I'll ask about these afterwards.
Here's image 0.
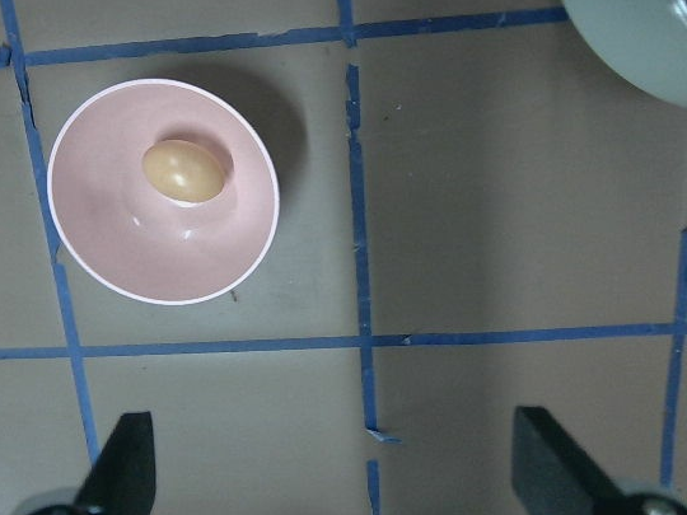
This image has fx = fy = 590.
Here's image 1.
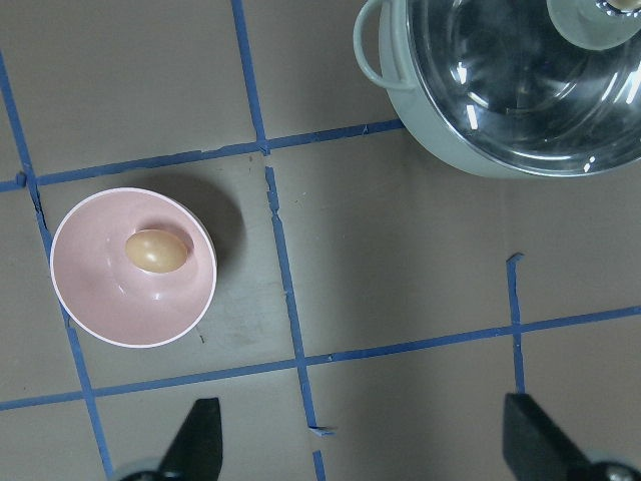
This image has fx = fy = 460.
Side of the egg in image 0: left.
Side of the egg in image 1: left.
